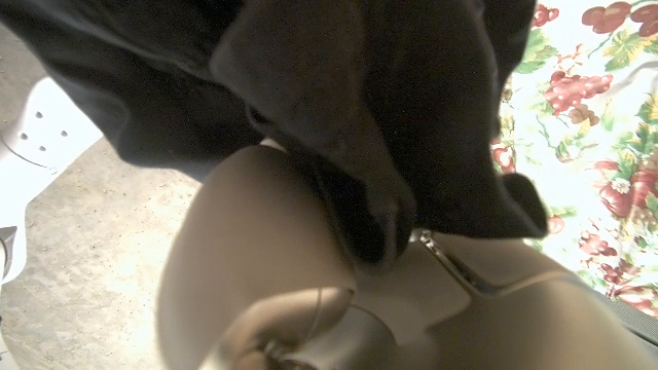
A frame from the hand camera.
how much further back is the spot at pixel (93, 243) compared to the spot at pixel (546, 49)
Roughly is fine. Don't use digits.
Answer:
Nineteen centimetres
how much further back is the spot at pixel (531, 169) compared to the spot at pixel (581, 127)
Roughly is fine. Don't use digits.
Answer:
Ten centimetres
How far into the scene is the spot at pixel (541, 82), counting from the camera? Roughly is fine. Don't use digits.
Answer:
Fifty centimetres
